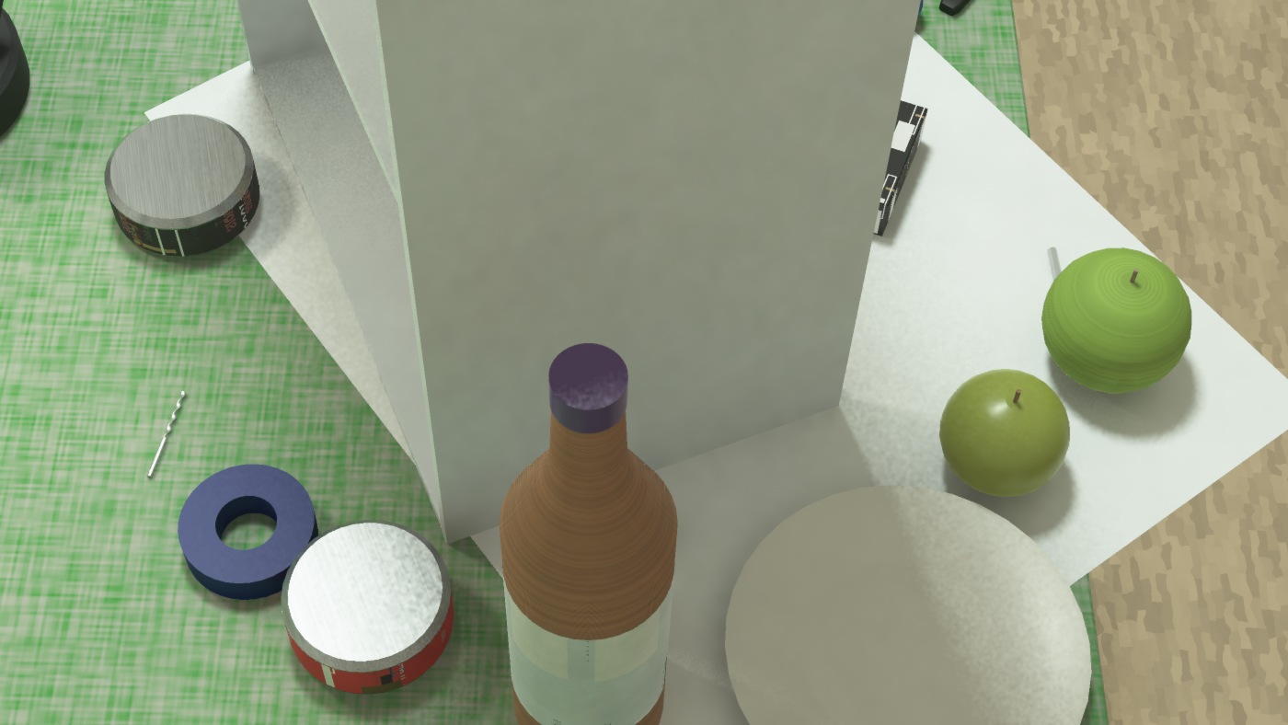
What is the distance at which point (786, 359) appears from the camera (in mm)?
1017

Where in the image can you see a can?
(182,185)

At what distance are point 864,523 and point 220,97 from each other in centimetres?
48.0

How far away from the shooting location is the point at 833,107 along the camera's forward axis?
85.2 cm

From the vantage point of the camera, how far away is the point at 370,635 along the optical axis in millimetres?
963

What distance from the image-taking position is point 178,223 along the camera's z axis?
1101 mm

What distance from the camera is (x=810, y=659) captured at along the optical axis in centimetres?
99.5

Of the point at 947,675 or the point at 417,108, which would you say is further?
the point at 947,675

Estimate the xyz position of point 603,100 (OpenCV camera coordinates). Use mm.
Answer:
(-16, -105, 784)

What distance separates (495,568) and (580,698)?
0.488 ft

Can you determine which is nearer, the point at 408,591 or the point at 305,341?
the point at 408,591

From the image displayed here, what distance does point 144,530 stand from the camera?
1032 mm

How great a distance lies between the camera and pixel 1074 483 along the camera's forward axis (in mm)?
1060

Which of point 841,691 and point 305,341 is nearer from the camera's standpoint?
point 841,691

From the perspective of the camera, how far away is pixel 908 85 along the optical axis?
121.4 cm

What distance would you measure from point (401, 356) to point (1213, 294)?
1400 mm

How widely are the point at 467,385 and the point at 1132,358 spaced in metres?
0.367

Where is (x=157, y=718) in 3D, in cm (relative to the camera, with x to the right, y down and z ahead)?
(-24.3, 17.8, 97.4)
